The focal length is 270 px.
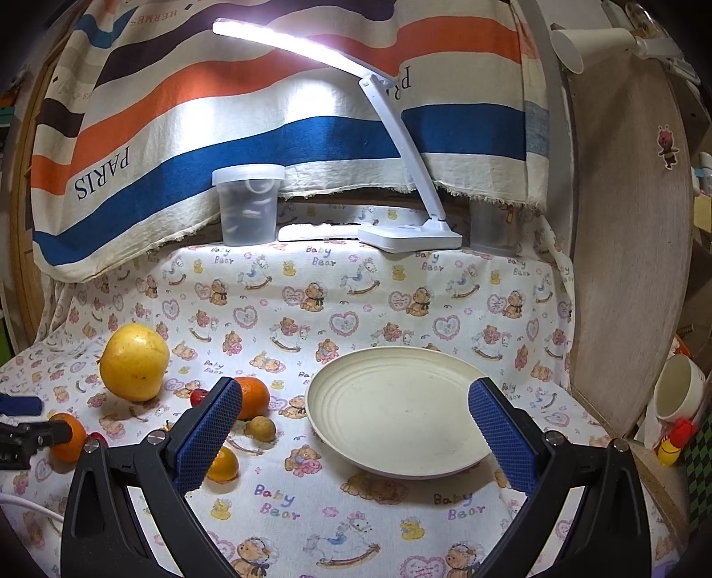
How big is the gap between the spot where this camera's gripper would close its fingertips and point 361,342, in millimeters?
217

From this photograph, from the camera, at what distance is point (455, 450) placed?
19.8cm

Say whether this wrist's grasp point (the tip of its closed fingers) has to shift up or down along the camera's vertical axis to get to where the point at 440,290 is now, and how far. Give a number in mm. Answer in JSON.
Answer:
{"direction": "up", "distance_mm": 49}

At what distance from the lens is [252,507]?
141 millimetres

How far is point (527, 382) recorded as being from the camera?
315mm

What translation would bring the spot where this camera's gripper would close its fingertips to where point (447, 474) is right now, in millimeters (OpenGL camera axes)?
(62, -83, -23)

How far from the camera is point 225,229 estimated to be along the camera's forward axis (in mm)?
335

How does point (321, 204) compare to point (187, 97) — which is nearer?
point (187, 97)

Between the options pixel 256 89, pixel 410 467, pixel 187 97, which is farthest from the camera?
pixel 256 89

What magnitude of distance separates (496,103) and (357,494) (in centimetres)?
40.0

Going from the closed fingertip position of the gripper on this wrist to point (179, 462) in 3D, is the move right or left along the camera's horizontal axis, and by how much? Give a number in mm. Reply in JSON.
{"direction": "left", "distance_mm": 51}

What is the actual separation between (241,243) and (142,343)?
0.18 meters

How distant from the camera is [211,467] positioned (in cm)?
15.3

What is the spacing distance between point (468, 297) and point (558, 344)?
169mm

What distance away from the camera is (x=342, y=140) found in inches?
13.03

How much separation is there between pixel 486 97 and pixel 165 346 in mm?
451

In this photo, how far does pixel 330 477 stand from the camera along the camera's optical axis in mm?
177

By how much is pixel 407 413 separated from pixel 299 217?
334mm

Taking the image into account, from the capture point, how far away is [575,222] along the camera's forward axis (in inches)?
11.62

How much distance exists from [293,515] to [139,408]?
0.21 m

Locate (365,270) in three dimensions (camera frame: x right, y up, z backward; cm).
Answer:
(1.1, 3.5, -32.5)

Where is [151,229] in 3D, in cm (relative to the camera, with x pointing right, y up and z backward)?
(-27.8, 9.6, -28.7)

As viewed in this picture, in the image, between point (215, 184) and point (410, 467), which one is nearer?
point (410, 467)

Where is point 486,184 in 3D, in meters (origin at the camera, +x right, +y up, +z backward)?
(0.148, 0.131, -0.266)

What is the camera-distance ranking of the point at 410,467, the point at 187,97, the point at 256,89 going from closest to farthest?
the point at 410,467, the point at 187,97, the point at 256,89

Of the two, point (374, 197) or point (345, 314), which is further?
point (374, 197)

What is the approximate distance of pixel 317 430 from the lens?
19.3cm
